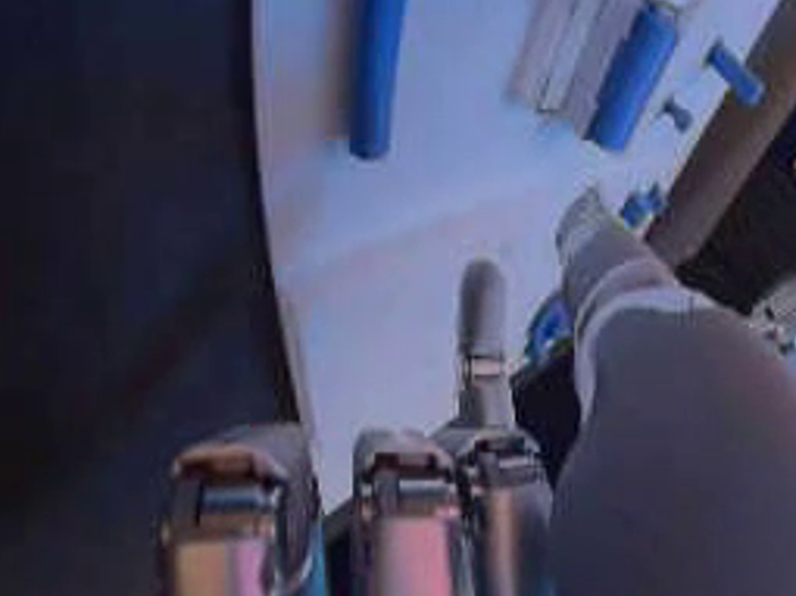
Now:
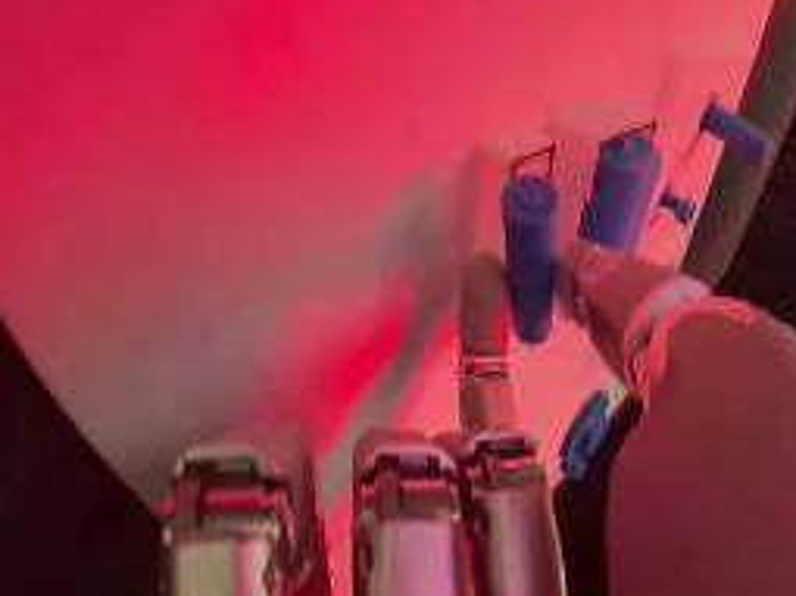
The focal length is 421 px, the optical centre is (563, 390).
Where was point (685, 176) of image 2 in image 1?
[689, 93]
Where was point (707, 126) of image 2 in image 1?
[712, 61]
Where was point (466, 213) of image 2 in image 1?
[537, 1]
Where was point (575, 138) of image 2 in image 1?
out of view
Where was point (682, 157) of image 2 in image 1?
[688, 77]
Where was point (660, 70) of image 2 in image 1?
out of view
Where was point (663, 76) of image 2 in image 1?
out of view
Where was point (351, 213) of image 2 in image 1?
out of view
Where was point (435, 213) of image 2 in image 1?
out of view
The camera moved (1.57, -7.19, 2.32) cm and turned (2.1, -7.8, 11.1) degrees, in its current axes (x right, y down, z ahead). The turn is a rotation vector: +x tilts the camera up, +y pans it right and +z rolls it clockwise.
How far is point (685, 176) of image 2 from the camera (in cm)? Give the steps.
In image 1: (689, 93)
Lens distortion: too large to triangulate
Depth ~ 25.8 cm
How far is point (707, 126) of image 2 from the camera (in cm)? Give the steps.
In image 1: (712, 61)
Lens distortion: too large to triangulate
Depth ~ 21.9 cm
